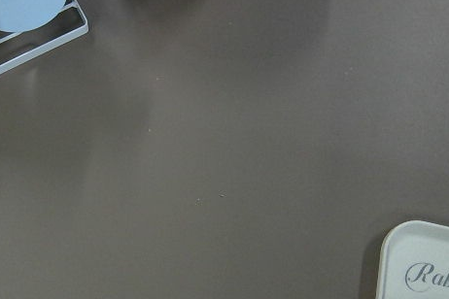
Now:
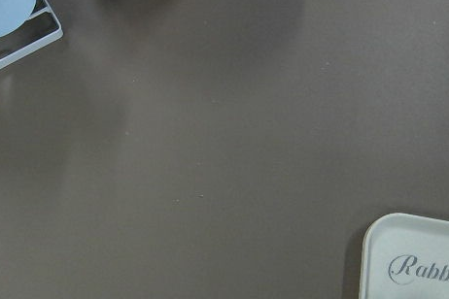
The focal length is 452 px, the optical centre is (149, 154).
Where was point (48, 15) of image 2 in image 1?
[74, 9]
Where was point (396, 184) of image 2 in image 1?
[415, 192]
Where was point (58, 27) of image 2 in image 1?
[84, 23]
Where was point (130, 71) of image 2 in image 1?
[154, 68]
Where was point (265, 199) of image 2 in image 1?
[284, 201]
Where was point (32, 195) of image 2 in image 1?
[53, 188]
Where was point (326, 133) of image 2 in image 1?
[346, 138]
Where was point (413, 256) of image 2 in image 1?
[430, 264]
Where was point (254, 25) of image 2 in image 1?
[278, 28]
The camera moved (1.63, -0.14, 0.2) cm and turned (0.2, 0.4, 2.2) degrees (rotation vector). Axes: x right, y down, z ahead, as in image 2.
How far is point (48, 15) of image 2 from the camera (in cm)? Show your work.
Match in image 1: (74, 9)
Lens distortion: small
With the camera's turn undone = (74, 9) rotated by (-0.2, -0.4, -2.2) degrees = (65, 14)
Disparity in x = 65 − 48 = 17 px
Pixels from centre = 65 − 149 = -84 px
Depth = (focal length × move right − pixels from centre × move ahead) / disparity = (452 × 1.63 − (-84) × 0.2) / 17 = (736.76 − (-16.8)) / 17 = 753.56 / 17 = 44.3 cm
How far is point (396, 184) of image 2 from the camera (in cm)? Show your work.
Match in image 1: (415, 192)
Lens distortion: small
With the camera's turn undone = (415, 192) rotated by (-0.2, -0.4, -2.2) degrees = (412, 183)
Disparity in x = 412 − 396 = 16 px
Pixels from centre = 412 − 149 = 263 px
Depth = (focal length × move right − pixels from centre × move ahead) / disparity = (452 × 1.63 − 263 × 0.2) / 16 = (736.76 − 52.6) / 16 = 684.16 / 16 = 42.8 cm
